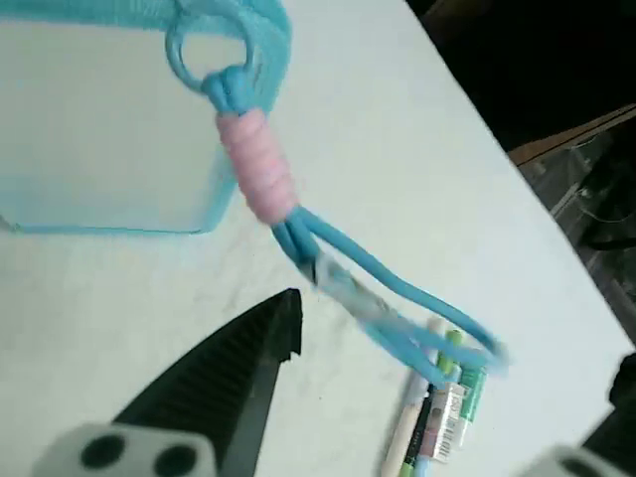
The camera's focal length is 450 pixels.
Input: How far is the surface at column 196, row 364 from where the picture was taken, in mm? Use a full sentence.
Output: The estimated depth of the surface at column 196, row 364 from the camera is 103 mm.
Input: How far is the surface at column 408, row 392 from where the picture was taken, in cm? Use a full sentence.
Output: Along the camera's viewing axis, the surface at column 408, row 392 is 35.5 cm out.
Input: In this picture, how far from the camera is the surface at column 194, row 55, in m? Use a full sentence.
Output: Relative to the camera, the surface at column 194, row 55 sits at a depth of 0.349 m.
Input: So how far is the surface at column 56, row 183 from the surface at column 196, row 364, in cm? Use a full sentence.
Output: Going straight from the surface at column 56, row 183 to the surface at column 196, row 364 covers 24.2 cm.
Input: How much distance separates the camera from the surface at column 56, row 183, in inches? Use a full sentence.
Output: In camera coordinates, the surface at column 56, row 183 has a depth of 11.3 in.
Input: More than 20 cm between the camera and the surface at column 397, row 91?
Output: Yes.
